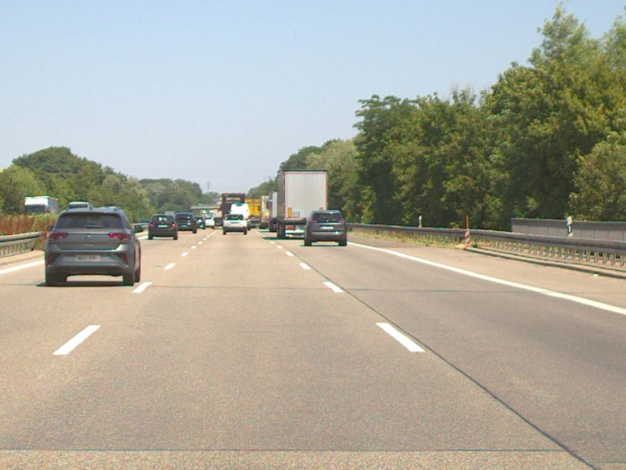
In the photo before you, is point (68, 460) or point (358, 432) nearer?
point (68, 460)

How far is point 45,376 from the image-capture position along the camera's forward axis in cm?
2036

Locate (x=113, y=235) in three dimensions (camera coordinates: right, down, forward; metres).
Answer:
(-3.76, 0.02, 41.75)

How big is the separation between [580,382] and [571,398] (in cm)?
177

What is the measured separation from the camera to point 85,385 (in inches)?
768

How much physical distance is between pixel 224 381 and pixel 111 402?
6.95 feet

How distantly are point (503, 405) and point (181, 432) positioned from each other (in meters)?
3.24

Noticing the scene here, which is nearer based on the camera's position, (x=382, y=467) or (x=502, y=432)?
(x=382, y=467)

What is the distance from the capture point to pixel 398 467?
43.9ft

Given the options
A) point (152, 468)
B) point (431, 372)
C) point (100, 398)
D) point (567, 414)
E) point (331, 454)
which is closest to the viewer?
point (152, 468)

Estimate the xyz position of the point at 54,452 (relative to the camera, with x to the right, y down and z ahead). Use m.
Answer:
(-1.64, 1.37, 14.06)

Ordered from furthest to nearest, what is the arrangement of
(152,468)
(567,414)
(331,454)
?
1. (567,414)
2. (331,454)
3. (152,468)

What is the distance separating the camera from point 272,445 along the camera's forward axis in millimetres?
14597

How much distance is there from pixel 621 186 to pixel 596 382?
58.7 meters

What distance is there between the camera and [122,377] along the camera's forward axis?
20493 millimetres

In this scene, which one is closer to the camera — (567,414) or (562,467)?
(562,467)

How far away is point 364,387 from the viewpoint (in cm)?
1924

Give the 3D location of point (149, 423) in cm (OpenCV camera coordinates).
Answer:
(-118, 135, 1598)

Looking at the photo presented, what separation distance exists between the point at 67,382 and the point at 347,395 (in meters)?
2.67

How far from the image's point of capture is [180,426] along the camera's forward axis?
52.0 feet

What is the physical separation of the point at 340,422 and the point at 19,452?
2.98 meters

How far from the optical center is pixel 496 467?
13.4 metres

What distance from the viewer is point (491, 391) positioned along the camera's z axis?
18.8 m
